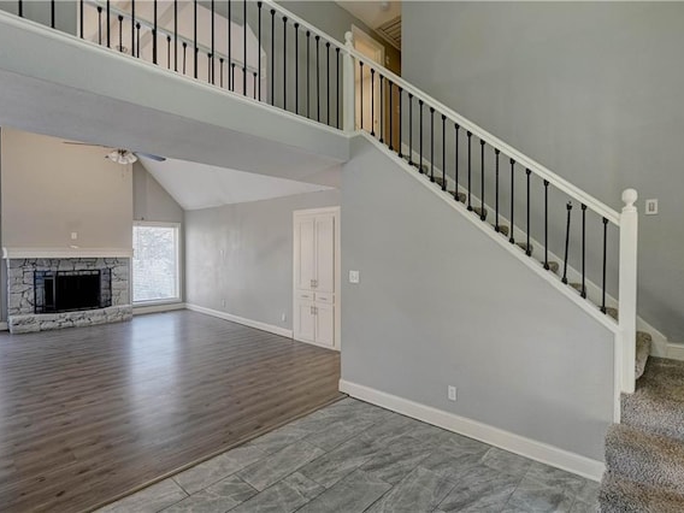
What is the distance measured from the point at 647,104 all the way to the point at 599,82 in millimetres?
459

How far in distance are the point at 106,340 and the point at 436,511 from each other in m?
6.47

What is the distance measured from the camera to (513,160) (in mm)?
2760

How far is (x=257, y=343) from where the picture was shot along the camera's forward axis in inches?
250

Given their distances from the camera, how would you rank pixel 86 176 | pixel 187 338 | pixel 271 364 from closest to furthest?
pixel 271 364 → pixel 187 338 → pixel 86 176

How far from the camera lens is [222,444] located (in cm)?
301

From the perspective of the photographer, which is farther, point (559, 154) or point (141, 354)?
point (141, 354)

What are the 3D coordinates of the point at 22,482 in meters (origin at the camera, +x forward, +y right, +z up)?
(2.59, -2.18, -1.54)

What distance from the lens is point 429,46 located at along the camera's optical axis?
454cm

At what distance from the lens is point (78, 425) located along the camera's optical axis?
340cm

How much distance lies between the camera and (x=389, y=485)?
7.95 feet

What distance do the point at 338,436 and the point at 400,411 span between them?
698mm

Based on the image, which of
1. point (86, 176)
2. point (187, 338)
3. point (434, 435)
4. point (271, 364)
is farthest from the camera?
point (86, 176)

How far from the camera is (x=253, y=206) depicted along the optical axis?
7.64m

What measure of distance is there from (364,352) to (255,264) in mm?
4373

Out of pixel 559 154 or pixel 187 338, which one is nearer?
pixel 559 154

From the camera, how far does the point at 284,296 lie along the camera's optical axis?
22.7 ft

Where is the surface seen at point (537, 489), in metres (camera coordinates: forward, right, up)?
(2.34, 1.27, -1.51)

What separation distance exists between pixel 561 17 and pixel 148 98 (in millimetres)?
3820

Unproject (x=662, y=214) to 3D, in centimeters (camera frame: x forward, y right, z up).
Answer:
(304, 273, 35)

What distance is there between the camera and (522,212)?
148 inches

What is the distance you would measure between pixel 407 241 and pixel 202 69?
543 cm

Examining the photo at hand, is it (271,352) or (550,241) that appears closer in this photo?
(550,241)
